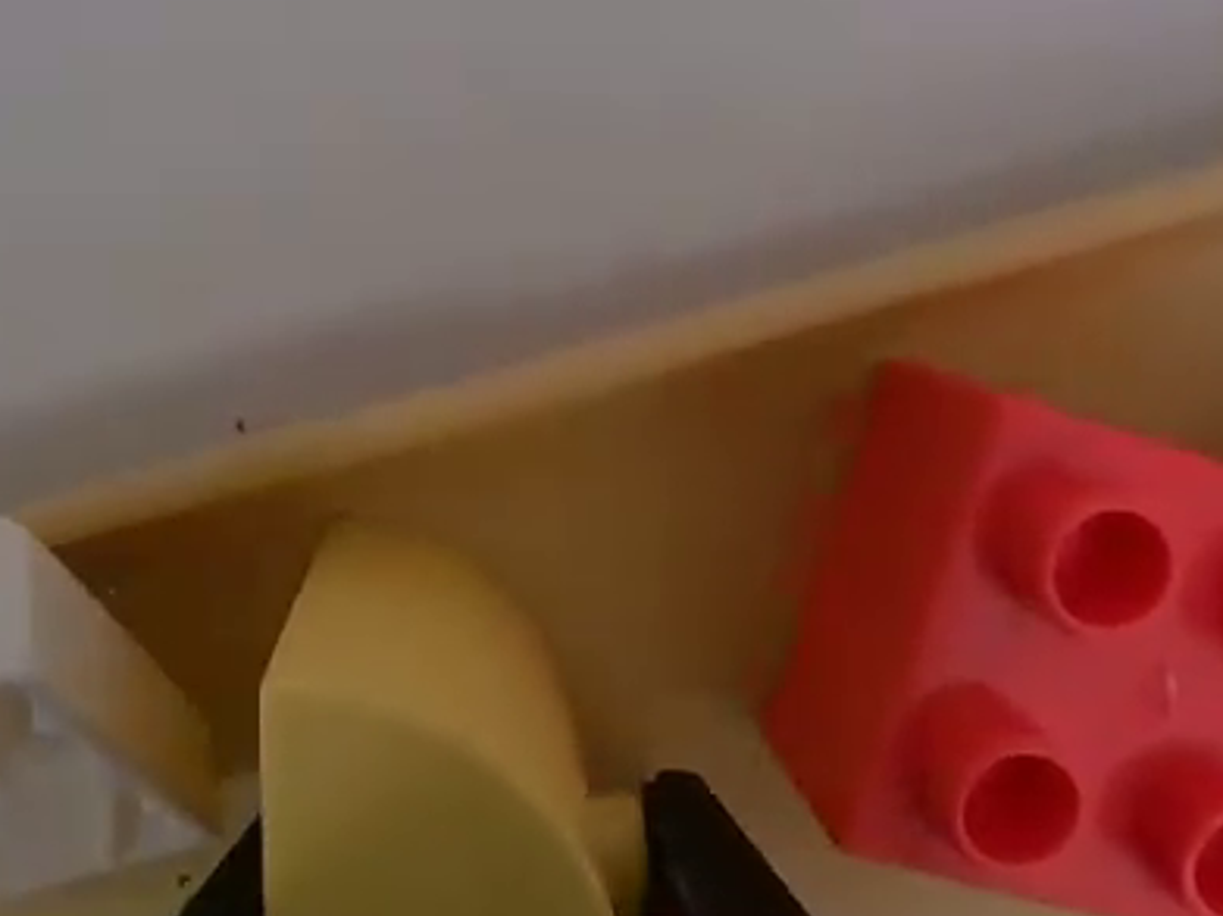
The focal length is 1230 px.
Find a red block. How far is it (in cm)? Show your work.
Pixel: (1146, 676)
Edge pixels: (1017, 895), (1161, 442)
Apparent size = √((1161 - 1017)² + (895 - 442)²) = 475 px
Real size ≈ 3.2 cm
Depth = focal length · real size / apparent size = 1230 · 3.2 / 475 = 8.3 cm
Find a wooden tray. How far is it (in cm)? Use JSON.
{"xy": [617, 426], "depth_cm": 9.5}
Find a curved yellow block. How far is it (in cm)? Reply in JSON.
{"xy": [433, 723], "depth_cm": 7.0}
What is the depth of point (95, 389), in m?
0.09
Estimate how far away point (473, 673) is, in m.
0.08
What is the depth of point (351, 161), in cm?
9.1
